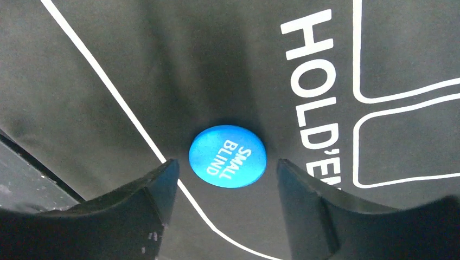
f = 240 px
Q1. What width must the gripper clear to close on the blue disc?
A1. The blue disc is roughly 5.0 cm across.

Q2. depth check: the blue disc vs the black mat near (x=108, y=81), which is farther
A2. Measured from the camera, the farther of the blue disc and the black mat is the blue disc.

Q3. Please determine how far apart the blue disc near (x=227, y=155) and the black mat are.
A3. Measured in 3D, the distance from the blue disc to the black mat is 7.9 cm.

